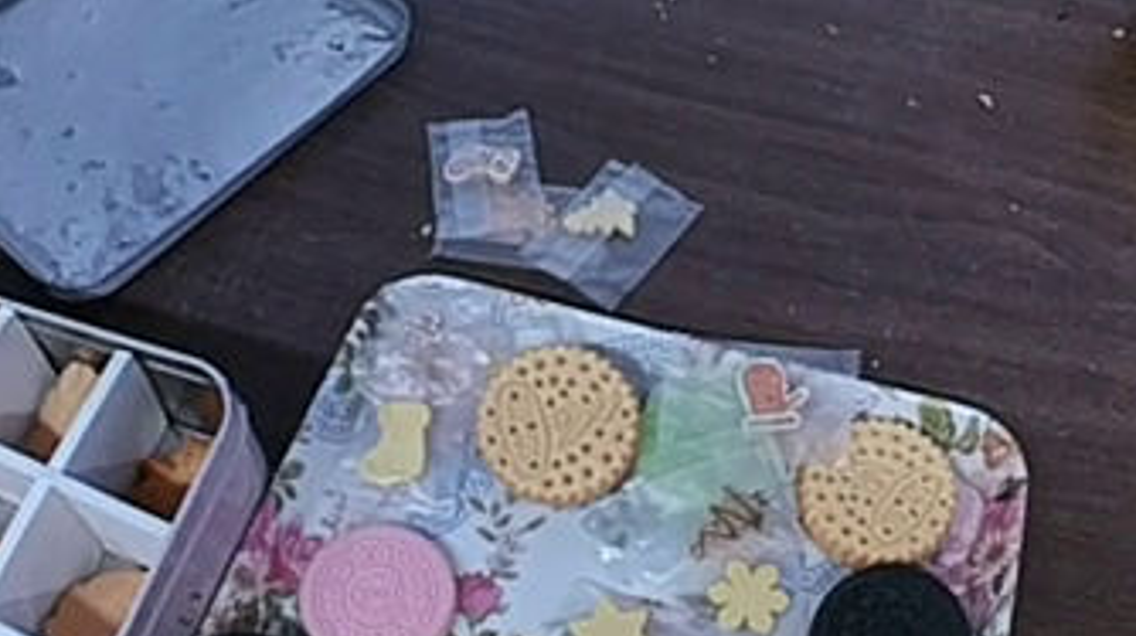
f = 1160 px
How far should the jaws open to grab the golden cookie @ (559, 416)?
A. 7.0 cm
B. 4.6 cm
B
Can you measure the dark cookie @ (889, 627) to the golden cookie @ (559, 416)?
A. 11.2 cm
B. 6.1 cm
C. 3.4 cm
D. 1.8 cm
A
